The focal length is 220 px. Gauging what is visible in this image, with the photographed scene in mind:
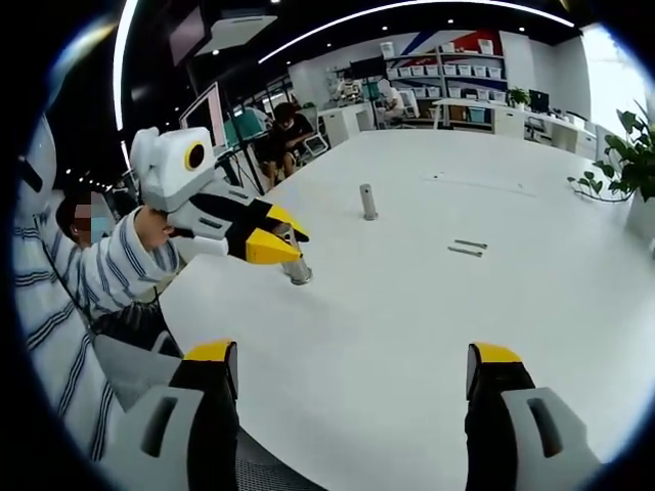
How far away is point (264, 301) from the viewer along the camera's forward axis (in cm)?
30.4

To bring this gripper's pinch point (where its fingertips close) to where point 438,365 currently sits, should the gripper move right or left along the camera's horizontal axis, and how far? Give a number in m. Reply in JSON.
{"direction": "right", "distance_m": 0.092}

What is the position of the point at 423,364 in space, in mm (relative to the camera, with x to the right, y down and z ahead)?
(81, 115, 186)

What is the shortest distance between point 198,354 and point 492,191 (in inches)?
20.67

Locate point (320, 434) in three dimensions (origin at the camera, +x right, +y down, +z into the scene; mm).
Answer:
(-20, 176, 152)

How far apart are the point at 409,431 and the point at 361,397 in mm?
60

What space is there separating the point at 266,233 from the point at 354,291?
0.479 feet

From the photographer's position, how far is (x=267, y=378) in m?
0.208

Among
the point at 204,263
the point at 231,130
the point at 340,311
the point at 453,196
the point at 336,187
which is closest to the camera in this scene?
the point at 340,311

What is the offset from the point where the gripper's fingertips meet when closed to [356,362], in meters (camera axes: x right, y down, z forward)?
(0.011, 0.056, 0.081)

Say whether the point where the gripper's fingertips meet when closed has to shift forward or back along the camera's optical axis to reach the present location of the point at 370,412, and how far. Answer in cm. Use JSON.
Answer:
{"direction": "forward", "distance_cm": 3.6}

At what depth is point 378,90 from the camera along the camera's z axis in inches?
121.41

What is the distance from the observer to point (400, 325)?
226 millimetres

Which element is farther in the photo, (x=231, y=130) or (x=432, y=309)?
(x=231, y=130)

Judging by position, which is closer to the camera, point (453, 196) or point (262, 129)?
point (453, 196)

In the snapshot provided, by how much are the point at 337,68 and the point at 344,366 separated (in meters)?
6.284

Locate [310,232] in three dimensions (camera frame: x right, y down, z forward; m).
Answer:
(-0.060, -0.034, 0.410)

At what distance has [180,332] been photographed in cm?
28.5

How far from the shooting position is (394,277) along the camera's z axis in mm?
281

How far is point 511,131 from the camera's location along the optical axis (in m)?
1.665

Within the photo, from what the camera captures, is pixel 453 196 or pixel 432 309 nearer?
pixel 432 309

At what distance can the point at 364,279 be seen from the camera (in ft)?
0.957

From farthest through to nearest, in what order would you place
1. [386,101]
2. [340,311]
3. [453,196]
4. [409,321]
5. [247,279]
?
[386,101] → [453,196] → [247,279] → [340,311] → [409,321]

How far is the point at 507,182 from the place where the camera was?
0.392m

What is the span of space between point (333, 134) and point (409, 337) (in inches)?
143.41

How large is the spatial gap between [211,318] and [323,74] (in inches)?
248.10

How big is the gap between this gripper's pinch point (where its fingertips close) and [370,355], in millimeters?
100
